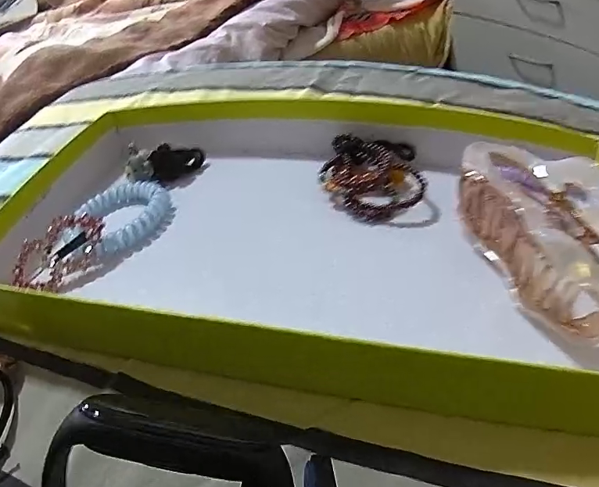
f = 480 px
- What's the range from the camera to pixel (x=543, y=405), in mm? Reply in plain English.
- The distance from the camera to pixel (x=543, y=405) is 118 millimetres.
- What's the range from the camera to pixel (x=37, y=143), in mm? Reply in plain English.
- The distance from the camera to pixel (x=37, y=143) is 346 millimetres.
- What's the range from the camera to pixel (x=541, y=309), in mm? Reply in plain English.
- The distance from the camera to pixel (x=541, y=309) is 152 millimetres.
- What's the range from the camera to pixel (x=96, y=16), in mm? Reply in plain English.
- The distance from the camera to pixel (x=96, y=16) is 1209 millimetres.
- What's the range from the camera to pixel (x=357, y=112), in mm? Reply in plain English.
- The distance from the camera to pixel (x=357, y=112) is 240 millimetres.
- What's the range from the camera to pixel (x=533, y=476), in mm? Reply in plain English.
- The distance from the camera to pixel (x=533, y=476) is 116 millimetres.
